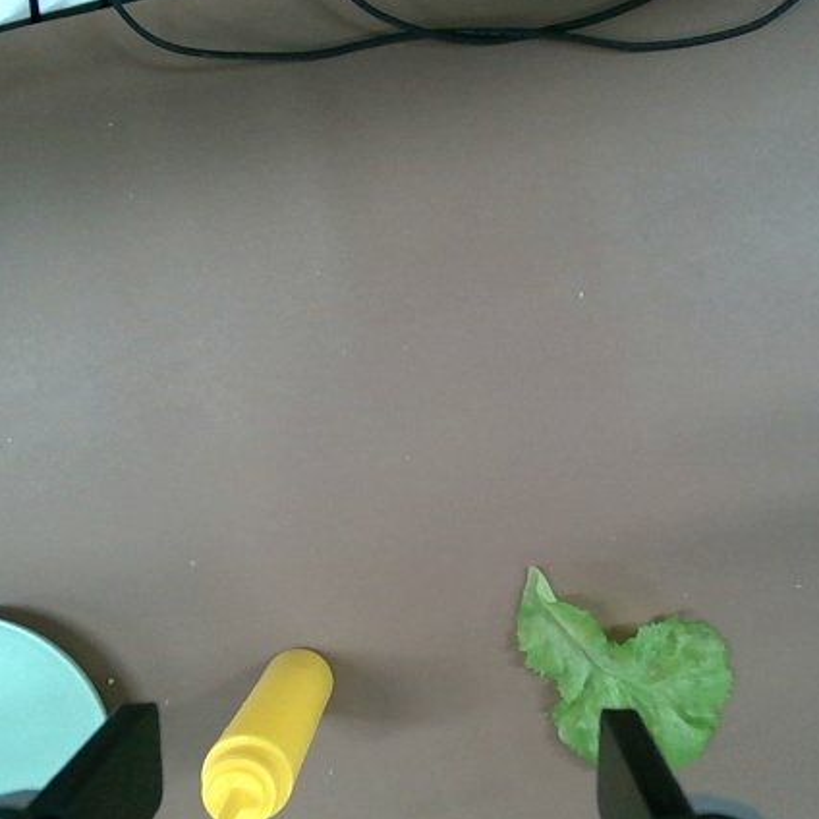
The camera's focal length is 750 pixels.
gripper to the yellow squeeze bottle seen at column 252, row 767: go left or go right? Left
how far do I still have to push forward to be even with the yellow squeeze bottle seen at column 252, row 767 About 7.9 inches
